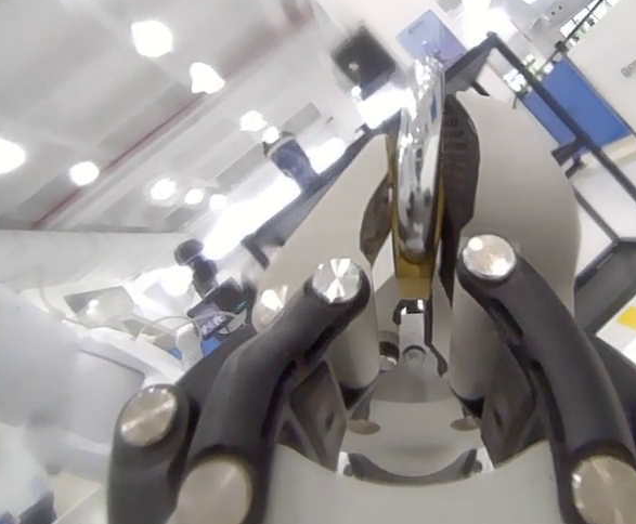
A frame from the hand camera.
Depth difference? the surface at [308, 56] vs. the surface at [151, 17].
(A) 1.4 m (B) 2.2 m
(A) 1.4 m
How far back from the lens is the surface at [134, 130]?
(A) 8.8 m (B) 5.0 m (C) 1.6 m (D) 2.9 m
(B) 5.0 m
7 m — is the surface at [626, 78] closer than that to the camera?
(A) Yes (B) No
(A) Yes
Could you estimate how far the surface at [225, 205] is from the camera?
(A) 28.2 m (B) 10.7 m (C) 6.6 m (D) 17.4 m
(C) 6.6 m
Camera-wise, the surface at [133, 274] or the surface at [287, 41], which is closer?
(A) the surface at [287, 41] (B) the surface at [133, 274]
(A) the surface at [287, 41]
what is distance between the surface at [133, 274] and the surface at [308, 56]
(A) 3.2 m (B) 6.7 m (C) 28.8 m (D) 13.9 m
(A) 3.2 m
